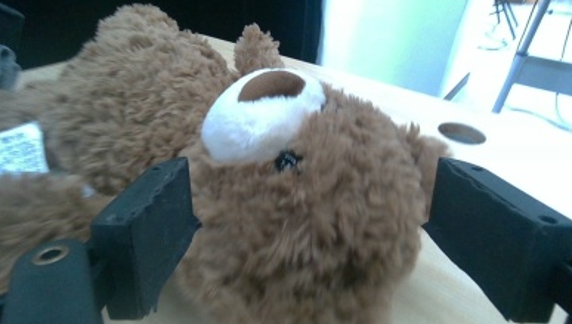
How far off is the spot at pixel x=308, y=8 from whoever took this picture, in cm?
Somewhere near 170.9 cm.
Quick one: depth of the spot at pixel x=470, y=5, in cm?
Roughly 147.6 cm from the viewpoint.
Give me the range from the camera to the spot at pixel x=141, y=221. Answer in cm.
Roughly 6.3 cm from the viewpoint.
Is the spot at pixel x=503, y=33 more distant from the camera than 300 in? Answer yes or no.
No
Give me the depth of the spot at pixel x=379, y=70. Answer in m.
Depth: 1.756 m.
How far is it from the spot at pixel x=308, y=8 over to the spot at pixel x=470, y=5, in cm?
Around 78.1 cm.
